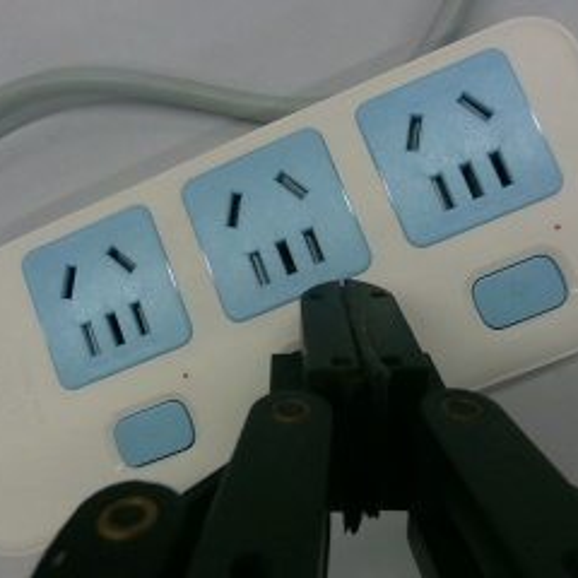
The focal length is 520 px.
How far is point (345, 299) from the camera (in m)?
0.10
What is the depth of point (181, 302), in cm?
11.6
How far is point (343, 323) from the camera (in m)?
0.09
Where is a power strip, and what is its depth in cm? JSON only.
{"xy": [449, 186], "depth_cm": 11.0}
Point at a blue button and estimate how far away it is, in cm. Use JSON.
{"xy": [518, 292], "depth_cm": 10.7}
